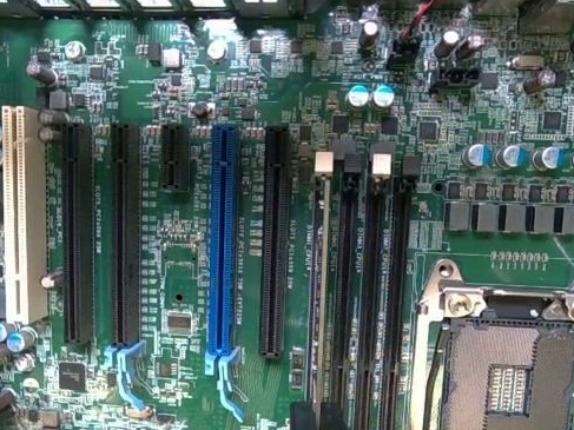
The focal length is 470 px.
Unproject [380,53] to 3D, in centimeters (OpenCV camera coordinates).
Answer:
(3.6, -6.2, 18.3)

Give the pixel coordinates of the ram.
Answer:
(321, 297)

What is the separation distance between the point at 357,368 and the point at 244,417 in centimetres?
5.2

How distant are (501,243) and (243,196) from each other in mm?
103

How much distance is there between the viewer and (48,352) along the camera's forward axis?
0.196 m

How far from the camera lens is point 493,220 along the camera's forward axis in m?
0.176

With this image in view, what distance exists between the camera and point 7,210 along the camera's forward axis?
0.589 ft

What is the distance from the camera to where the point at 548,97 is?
17.9cm

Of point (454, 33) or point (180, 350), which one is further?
point (180, 350)

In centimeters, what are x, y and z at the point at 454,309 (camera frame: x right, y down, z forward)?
(6.5, 3.7, 17.9)

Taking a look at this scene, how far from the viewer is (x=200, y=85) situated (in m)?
0.188

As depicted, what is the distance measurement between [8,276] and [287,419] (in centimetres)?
12.7

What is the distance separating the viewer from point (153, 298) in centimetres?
19.2

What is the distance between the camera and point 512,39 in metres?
0.179

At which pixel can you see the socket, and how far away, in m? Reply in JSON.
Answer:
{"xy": [515, 385], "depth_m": 0.182}

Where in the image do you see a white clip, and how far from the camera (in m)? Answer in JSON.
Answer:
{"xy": [325, 164], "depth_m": 0.165}

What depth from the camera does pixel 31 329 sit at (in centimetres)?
19.4

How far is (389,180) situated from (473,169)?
0.033 meters
